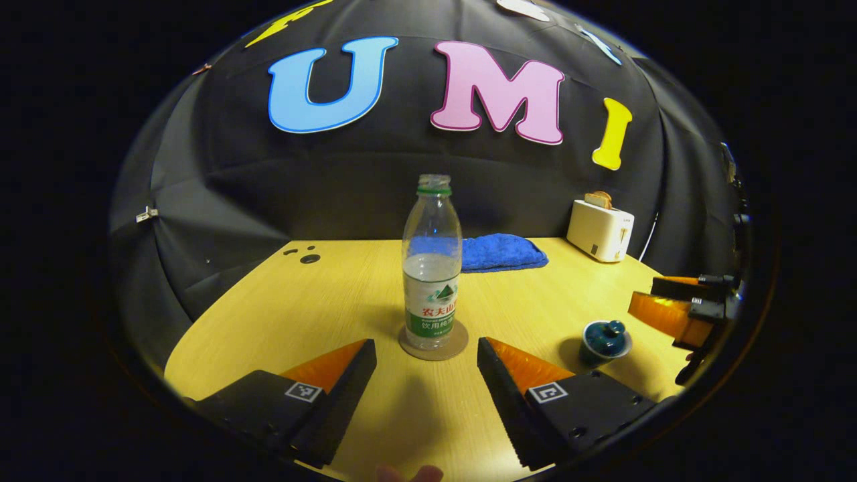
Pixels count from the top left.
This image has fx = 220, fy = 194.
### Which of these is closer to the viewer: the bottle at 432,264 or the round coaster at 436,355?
The bottle

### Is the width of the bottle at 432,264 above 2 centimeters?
Yes

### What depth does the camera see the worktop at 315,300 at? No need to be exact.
0.33 meters

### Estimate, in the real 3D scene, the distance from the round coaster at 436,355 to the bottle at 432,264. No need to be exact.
0.14 meters

